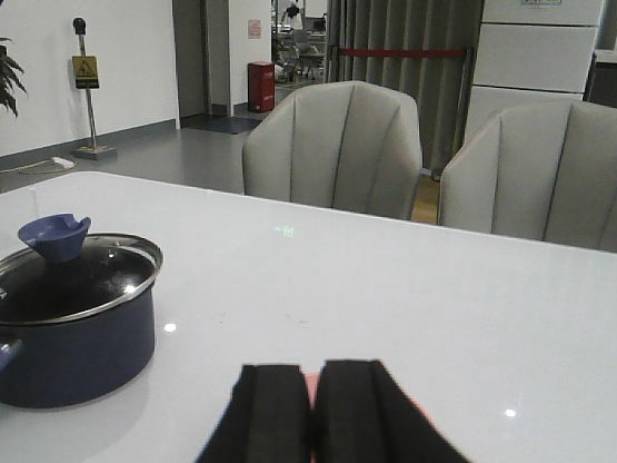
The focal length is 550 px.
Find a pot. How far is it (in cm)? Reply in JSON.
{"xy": [56, 317], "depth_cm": 43.9}
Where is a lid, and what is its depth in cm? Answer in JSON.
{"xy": [27, 288], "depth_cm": 46.8}
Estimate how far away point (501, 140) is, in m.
1.27
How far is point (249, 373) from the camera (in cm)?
11.3
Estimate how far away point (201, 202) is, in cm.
100.6
